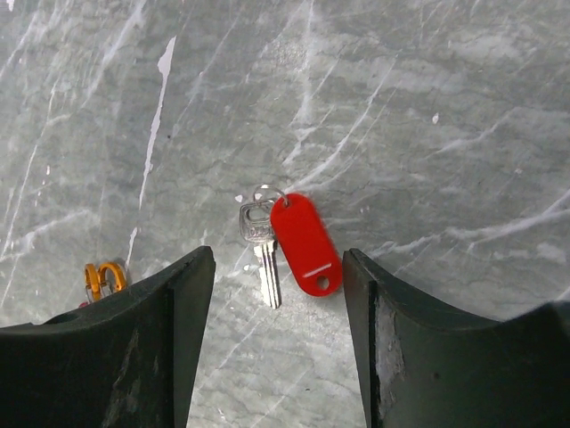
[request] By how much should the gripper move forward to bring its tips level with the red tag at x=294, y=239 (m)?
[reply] 0.007
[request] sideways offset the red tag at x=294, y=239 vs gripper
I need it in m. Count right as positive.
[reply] +0.004
